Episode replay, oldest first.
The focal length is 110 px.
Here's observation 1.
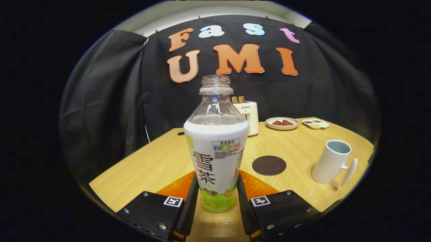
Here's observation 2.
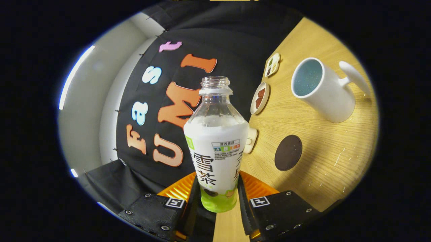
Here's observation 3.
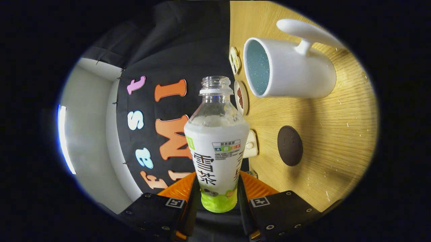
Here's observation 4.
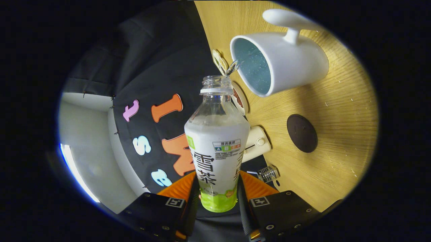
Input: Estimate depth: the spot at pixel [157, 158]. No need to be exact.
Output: roughly 820 mm
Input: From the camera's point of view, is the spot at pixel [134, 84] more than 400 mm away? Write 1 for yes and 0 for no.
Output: 1
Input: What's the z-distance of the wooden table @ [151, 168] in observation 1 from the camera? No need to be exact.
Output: roughly 266 mm
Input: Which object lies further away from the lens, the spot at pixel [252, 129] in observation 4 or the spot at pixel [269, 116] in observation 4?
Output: the spot at pixel [252, 129] in observation 4
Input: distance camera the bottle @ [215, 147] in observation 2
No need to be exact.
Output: roughly 79 mm
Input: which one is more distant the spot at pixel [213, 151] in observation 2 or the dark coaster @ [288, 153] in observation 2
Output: the dark coaster @ [288, 153] in observation 2
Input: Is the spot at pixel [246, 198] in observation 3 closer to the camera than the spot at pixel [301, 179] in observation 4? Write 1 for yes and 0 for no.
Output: 1
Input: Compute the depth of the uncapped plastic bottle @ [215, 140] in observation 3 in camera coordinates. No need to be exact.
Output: roughly 76 mm
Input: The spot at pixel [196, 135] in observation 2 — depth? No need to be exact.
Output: roughly 78 mm
